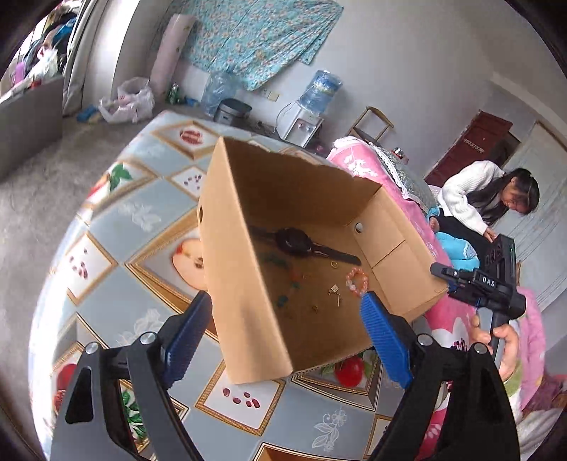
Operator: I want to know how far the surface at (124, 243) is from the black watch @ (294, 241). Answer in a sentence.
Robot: The surface at (124, 243) and the black watch @ (294, 241) are 8.4 inches apart.
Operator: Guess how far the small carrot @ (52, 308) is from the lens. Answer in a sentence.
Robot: I can't spot any small carrot.
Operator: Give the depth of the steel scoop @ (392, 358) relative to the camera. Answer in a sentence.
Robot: No steel scoop in view, so I can't say.
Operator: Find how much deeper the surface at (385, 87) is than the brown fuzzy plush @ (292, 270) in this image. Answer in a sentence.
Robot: I can't tell, because I don't see any brown fuzzy plush.
